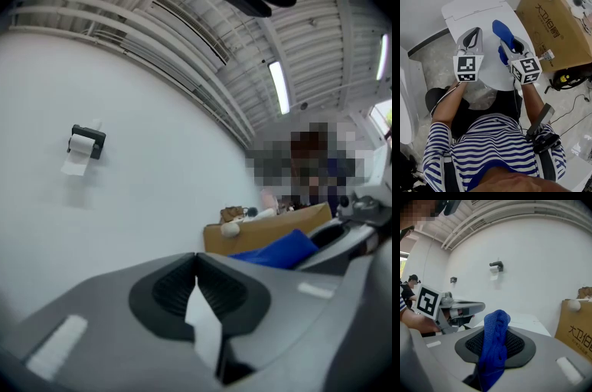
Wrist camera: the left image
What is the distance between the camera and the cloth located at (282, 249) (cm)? approx. 10.1 centimeters
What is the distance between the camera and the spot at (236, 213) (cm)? approx. 107.2 centimeters
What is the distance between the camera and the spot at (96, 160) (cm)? approx. 45.4 centimeters
